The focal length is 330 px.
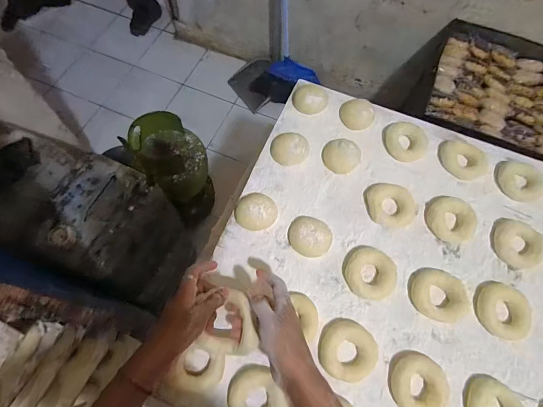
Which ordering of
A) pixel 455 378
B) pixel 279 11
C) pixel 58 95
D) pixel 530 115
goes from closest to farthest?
1. pixel 455 378
2. pixel 530 115
3. pixel 279 11
4. pixel 58 95

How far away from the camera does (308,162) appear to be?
0.57 metres

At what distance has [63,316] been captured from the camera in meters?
0.53

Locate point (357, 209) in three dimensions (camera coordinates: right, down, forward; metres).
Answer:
(0.140, 0.010, 0.545)

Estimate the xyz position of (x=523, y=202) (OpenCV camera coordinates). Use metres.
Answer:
(0.416, -0.002, 0.553)

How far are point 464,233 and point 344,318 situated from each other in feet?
0.79

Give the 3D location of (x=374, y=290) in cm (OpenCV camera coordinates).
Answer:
(15.1, 12.7, 49.0)

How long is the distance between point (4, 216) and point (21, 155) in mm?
157

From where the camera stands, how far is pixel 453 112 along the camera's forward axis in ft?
3.42

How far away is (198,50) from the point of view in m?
1.87

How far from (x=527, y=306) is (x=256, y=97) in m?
1.51

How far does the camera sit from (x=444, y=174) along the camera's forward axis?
1.892 feet

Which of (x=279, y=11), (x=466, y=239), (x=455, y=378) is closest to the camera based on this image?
(x=455, y=378)

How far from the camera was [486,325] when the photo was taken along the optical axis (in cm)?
48.0

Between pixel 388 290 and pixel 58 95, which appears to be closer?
pixel 388 290

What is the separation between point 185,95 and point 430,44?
1.17 metres

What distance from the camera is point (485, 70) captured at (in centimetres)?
113.9

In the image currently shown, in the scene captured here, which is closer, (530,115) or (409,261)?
(409,261)

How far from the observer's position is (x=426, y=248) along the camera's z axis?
0.53m

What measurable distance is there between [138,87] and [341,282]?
163.4 centimetres

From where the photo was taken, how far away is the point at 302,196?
55.0 cm

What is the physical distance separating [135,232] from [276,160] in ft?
1.63
